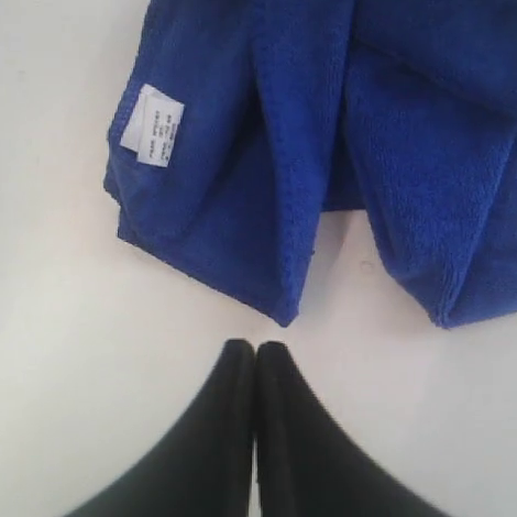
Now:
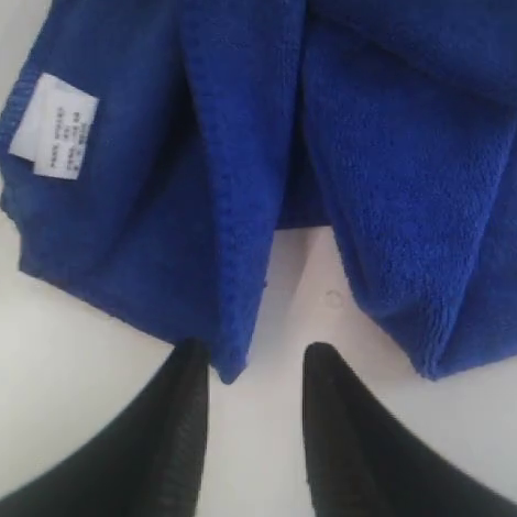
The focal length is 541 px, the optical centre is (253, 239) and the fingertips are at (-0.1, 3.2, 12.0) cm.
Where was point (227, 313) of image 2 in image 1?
[285, 271]
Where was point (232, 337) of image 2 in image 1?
[288, 290]
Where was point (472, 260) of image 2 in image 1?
[478, 234]
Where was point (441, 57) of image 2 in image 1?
[455, 77]
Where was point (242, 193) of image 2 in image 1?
[298, 179]
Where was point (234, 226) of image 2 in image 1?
[292, 204]
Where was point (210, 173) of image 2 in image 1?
[274, 163]
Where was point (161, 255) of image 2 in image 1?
[231, 227]
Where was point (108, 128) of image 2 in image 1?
[191, 127]
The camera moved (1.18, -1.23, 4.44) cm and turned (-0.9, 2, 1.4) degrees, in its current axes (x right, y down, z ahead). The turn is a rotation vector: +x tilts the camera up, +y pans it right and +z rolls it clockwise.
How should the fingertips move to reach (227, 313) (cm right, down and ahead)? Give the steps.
Match in image 1: (285, 271)
Lens distortion: small
With the camera's turn undone = (285, 271) rotated by (0.9, -2, -1.4) degrees = (267, 262)
Shift in y = 262 - 313 = -51 px
Pixels from centre = 262 - 239 = 23 px
Depth = (focal length * move down - pixels from centre * move ahead) / shift = (541 * (-1.23) - 23 * 4.44) / (-51) = (-665.43 - 102.12) / (-51) = -767.55 / (-51) = 15.0 cm
Right of the camera = (x - centre x) * depth / focal length = (227 - 253) * 15.0 / 541 = -0.7 cm
Down from the camera = (y - centre y) * depth / focal length = (313 - 239) * 15.0 / 541 = 2.1 cm
Offset = (right, down, depth) - fingertips = (-0.7, 2.1, 15.0) - (-0.1, 3.2, 12.0) = (-0.6, -1.1, 3.0) cm
Between the fingers? no
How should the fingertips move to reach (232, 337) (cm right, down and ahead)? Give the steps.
Match in image 1: (288, 290)
Lens distortion: small
With the camera's turn undone = (288, 290) rotated by (0.9, -2, -1.4) degrees = (270, 281)
Shift in y = 281 - 337 = -56 px
Pixels from centre = 281 - 239 = 42 px
Depth = (focal length * move down - pixels from centre * move ahead) / shift = (541 * (-1.23) - 42 * 4.44) / (-56) = (-665.43 - 186.48) / (-56) = -851.91 / (-56) = 15.2 cm
Right of the camera = (x - centre x) * depth / focal length = (232 - 253) * 15.2 / 541 = -0.6 cm
Down from the camera = (y - centre y) * depth / focal length = (337 - 239) * 15.2 / 541 = 2.8 cm
Offset = (right, down, depth) - fingertips = (-0.6, 2.8, 15.2) - (-0.1, 3.2, 12.0) = (-0.5, -0.4, 3.2) cm
Between the fingers? no
